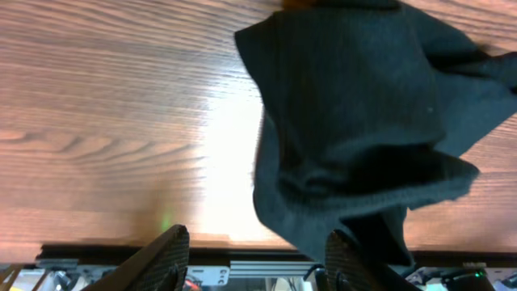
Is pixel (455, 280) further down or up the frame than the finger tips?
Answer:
down
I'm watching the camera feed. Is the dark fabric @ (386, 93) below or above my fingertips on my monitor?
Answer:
above
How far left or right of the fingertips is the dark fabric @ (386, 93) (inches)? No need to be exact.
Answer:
right by 2
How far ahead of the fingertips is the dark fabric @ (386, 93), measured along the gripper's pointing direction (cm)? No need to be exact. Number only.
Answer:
5
